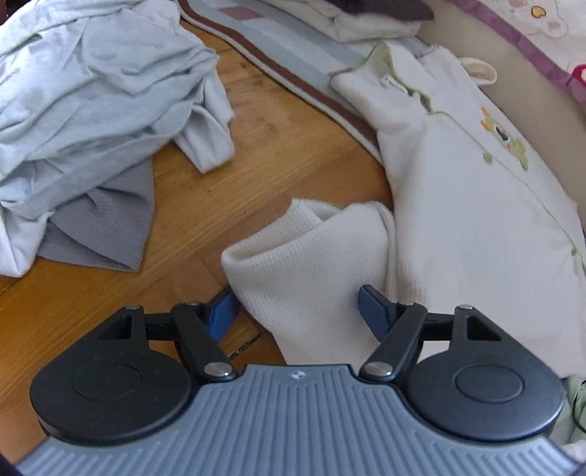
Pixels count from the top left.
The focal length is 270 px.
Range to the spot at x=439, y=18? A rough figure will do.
18 in
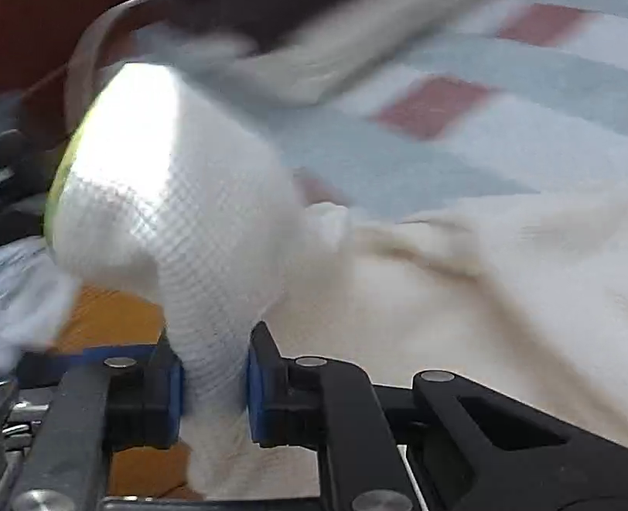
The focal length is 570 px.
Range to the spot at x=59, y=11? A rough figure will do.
24 in
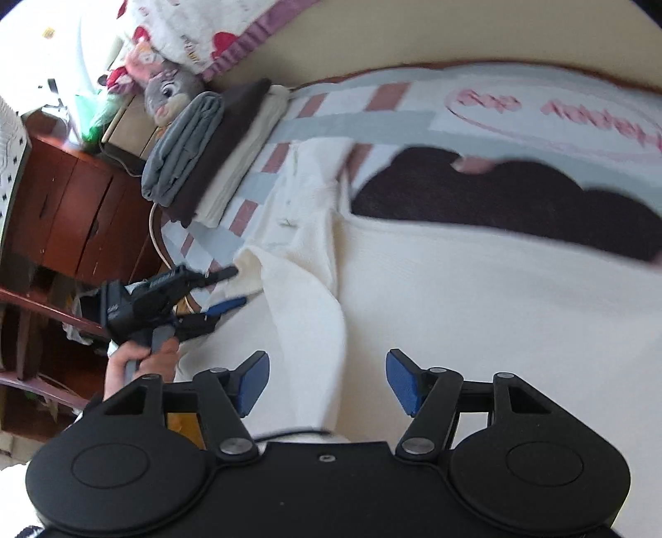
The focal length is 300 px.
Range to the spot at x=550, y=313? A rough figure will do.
7 in
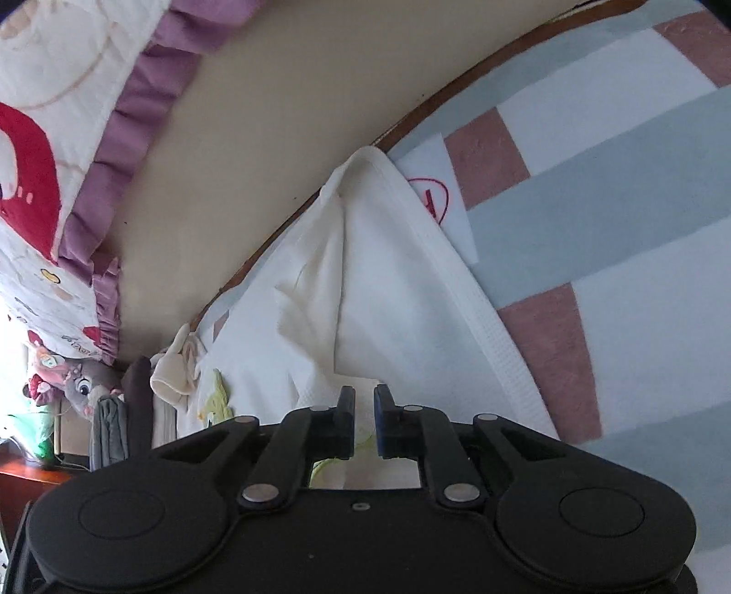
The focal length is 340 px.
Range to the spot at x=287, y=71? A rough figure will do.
7 in
